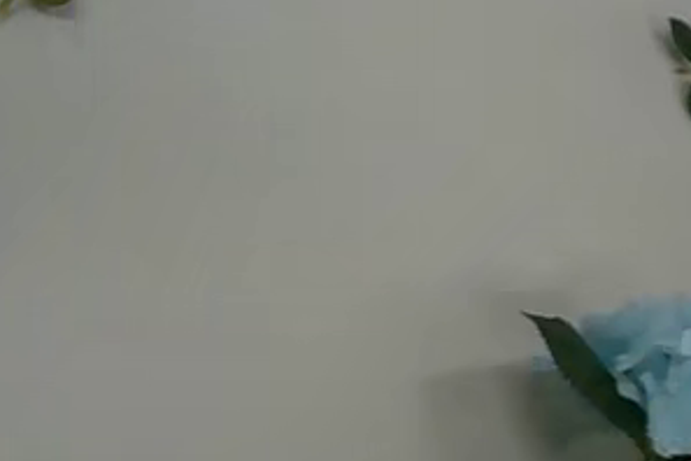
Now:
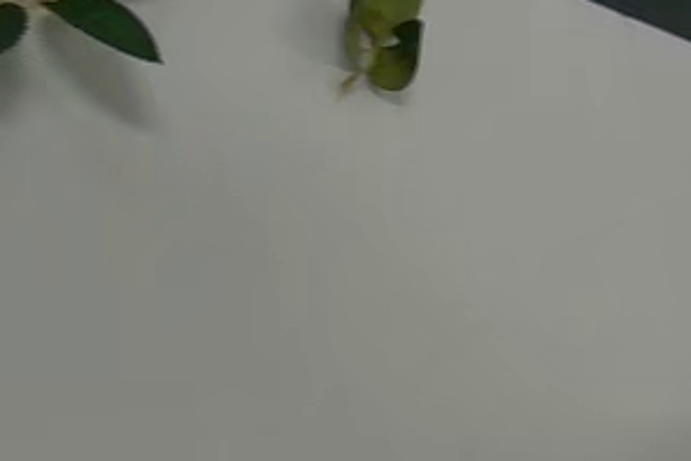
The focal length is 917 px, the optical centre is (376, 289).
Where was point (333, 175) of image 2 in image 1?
[7, 105]
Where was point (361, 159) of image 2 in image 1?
[37, 82]
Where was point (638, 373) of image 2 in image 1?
[387, 238]
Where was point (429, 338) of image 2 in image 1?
[146, 250]
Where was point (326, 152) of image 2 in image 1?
out of view
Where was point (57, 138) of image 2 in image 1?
out of view
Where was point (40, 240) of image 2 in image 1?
out of view
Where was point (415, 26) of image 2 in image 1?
out of view
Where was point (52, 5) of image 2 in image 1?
out of view
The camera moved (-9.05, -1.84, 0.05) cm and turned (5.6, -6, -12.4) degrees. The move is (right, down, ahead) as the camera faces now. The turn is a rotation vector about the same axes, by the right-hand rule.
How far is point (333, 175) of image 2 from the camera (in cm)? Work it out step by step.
Match in image 1: (7, 105)
Lens distortion: small
With the camera's turn undone = (7, 105) rotated by (-5.6, 6, 12.4) degrees = (155, 140)
Disparity in x = 155 - 333 = -178 px
Pixels from centre = 155 - 376 = -221 px
Depth = (focal length * move right - pixels from centre * move ahead) / disparity = (917 * (-9.05) - (-221) * 0.05) / (-178) = (-8298.85 - (-11.05)) / (-178) = -8287.8 / (-178) = 46.6 cm
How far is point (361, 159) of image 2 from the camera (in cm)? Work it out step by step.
Match in image 1: (37, 82)
Lens distortion: small
With the camera's turn undone = (37, 82) rotated by (-5.6, 6, 12.4) degrees = (187, 124)
Disparity in x = 187 - 361 = -174 px
Pixels from centre = 187 - 376 = -189 px
Depth = (focal length * move right - pixels from centre * move ahead) / disparity = (917 * (-9.05) - (-189) * 0.05) / (-174) = (-8298.85 - (-9.45)) / (-174) = -8289.4 / (-174) = 47.6 cm
